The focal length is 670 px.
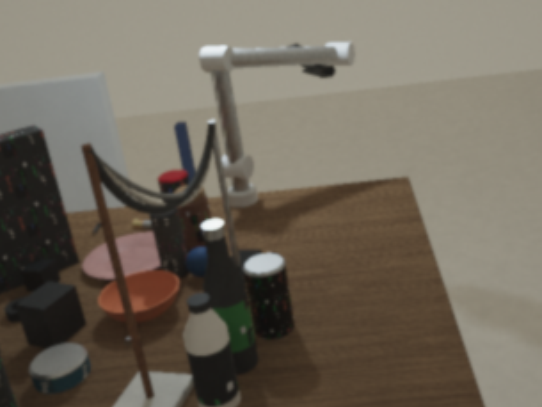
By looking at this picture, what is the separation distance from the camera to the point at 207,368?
0.89m

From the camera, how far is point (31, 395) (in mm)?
1028

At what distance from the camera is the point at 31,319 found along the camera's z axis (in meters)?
1.12

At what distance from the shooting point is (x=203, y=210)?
1.35m

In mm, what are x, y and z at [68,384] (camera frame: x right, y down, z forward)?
(-297, 266, 1017)

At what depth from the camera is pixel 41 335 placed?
1.13 metres

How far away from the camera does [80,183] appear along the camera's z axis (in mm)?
2509

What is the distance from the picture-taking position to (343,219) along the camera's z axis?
4.654 ft

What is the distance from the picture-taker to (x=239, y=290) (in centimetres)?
95.1

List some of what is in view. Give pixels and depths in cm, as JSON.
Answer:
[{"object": "plate", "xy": [132, 255], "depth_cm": 140.1}, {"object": "bowl", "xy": [141, 295], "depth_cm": 123.3}, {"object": "bottle", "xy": [230, 297], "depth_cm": 94.6}, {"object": "can", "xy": [59, 368], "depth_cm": 101.8}]
